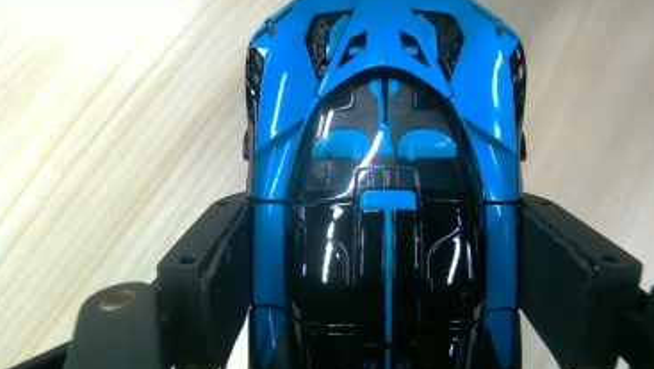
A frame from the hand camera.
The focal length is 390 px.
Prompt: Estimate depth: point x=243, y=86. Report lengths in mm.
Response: Close to 179 millimeters.

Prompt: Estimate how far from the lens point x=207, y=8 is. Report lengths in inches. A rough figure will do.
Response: Around 8 inches.

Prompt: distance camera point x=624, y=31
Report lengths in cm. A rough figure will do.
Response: 17 centimeters or so.

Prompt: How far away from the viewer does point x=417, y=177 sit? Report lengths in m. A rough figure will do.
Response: It's about 0.08 meters away.

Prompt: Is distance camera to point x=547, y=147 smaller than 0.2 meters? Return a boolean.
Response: true

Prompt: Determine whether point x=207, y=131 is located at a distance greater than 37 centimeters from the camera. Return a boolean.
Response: false

